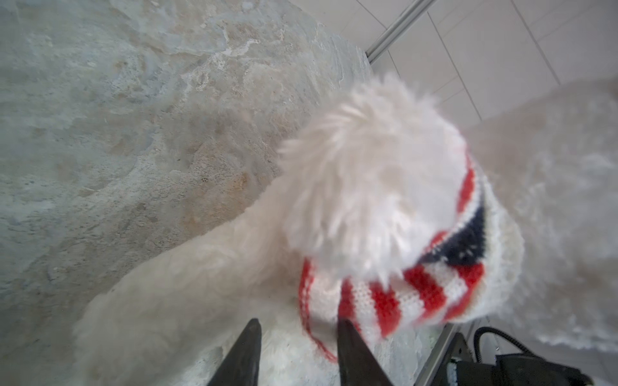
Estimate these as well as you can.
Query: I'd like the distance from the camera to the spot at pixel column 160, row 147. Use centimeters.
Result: 20.5 centimeters.
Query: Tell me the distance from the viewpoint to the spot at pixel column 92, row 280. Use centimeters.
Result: 14.8 centimeters.
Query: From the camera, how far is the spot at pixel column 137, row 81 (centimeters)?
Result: 21.1 centimeters.
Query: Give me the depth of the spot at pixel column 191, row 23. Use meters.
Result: 0.277 meters.
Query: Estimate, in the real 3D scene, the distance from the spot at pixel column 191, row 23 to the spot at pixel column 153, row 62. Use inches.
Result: 3.7 inches.
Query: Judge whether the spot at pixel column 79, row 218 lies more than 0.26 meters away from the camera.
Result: No.
